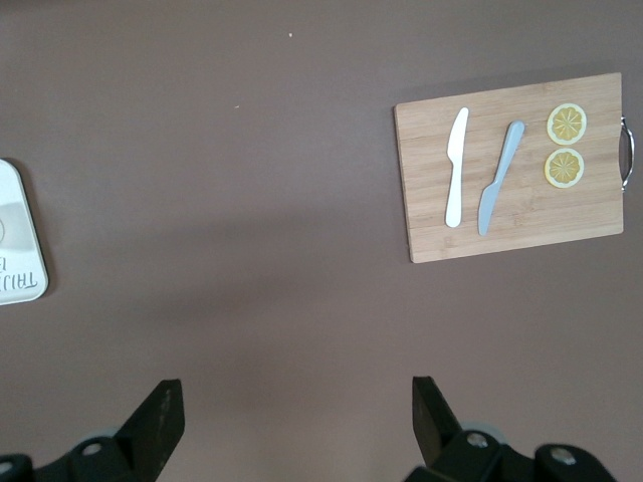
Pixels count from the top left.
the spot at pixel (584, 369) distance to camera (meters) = 0.639
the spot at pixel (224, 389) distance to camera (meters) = 0.639
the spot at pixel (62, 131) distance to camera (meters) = 0.572
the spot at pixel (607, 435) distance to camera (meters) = 0.658
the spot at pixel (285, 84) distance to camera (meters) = 0.565
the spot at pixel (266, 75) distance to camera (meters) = 0.562
